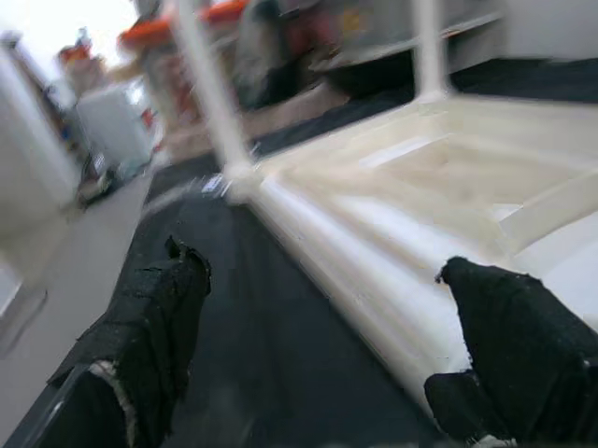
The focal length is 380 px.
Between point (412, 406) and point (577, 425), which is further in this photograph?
point (412, 406)

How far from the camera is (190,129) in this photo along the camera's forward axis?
3.425ft

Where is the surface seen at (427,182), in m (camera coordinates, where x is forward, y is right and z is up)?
(0.373, 0.120, 0.041)

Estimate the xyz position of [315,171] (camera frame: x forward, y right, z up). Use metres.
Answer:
(0.468, 0.014, 0.065)

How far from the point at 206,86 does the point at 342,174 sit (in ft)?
0.606

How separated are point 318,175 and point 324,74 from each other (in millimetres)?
504

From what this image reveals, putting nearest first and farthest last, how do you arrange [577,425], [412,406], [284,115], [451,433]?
[577,425], [451,433], [412,406], [284,115]

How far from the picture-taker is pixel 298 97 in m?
1.091

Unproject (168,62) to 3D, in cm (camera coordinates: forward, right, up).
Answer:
(96.9, -34.2, 41.3)

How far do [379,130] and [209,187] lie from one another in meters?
0.266

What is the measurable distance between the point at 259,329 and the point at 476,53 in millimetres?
834

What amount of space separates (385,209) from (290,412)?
0.716ft

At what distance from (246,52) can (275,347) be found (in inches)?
36.38

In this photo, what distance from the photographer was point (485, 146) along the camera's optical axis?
16.53 inches

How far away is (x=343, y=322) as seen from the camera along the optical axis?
27.7cm

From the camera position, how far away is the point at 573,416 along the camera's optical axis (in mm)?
62

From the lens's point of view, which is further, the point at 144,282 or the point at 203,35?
the point at 203,35

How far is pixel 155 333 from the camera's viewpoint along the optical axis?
7.0 centimetres

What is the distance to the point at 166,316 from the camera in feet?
0.245

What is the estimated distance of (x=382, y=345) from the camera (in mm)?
243

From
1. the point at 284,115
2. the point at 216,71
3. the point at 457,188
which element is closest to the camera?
the point at 457,188

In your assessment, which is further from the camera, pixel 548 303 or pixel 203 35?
pixel 203 35

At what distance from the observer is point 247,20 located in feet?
3.240
